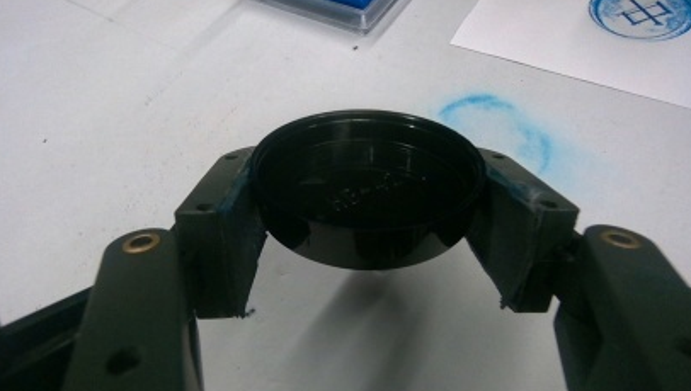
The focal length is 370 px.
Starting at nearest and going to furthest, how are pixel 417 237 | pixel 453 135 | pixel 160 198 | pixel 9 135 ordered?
pixel 417 237 < pixel 453 135 < pixel 160 198 < pixel 9 135

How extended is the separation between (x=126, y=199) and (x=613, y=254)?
6.88 inches

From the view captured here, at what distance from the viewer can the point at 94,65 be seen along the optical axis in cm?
21.4

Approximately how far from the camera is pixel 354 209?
9.3 cm

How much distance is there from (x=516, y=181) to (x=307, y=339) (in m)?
0.085

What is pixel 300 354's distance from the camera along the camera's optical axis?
122 mm

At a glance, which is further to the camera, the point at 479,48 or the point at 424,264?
the point at 479,48

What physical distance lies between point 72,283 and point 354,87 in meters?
0.147

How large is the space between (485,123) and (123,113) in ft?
0.586

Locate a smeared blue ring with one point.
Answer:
(492, 126)

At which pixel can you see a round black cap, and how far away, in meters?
[370,194], 0.096 meters

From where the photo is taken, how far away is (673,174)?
0.134 metres

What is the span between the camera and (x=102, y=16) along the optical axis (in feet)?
0.778

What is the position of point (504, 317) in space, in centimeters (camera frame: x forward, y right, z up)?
(11.9, 5.2, -4.0)

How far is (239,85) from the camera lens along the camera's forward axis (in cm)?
18.8

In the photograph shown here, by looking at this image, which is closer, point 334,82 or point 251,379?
point 251,379

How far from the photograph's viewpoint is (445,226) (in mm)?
73

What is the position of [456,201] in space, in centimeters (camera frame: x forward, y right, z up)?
(8.9, 2.7, -0.1)

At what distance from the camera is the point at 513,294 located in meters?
0.075
